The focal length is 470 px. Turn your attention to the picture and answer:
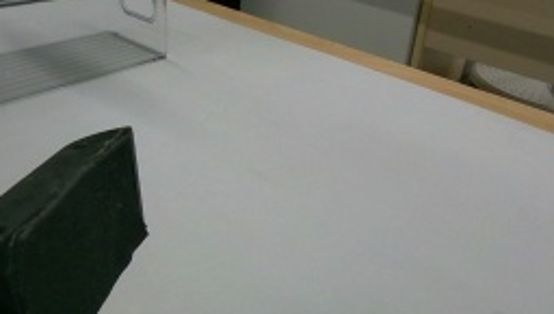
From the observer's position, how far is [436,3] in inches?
56.18

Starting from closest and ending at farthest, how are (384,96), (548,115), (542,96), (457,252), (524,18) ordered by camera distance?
(457,252) < (384,96) < (548,115) < (524,18) < (542,96)

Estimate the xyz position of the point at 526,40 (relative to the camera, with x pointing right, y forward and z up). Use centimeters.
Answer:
(73.4, 130.4, 34.2)

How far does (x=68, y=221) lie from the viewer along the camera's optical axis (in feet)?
0.232

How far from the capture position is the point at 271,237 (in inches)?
9.87

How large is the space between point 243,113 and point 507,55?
1.261m

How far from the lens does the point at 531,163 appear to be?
0.330 meters

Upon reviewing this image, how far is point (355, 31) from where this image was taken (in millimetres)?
1616

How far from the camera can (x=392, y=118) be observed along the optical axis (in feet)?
1.231

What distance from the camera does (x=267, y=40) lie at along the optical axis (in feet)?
1.701

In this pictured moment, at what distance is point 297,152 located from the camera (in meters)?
0.322

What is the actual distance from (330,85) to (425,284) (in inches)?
9.17

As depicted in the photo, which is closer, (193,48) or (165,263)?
(165,263)

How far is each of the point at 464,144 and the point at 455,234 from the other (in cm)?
11.2

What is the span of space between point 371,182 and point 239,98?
0.143 meters

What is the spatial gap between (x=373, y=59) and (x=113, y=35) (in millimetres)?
296

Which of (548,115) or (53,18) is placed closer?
(53,18)

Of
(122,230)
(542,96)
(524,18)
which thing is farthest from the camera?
(542,96)

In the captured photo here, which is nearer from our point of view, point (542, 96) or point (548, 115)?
point (548, 115)

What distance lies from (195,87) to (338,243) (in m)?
0.209

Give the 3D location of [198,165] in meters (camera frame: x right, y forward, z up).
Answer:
(-0.049, 0.303, -0.005)

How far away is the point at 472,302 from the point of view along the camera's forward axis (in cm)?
22.0

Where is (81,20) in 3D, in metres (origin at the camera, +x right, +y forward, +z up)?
(-0.152, 0.370, 0.107)
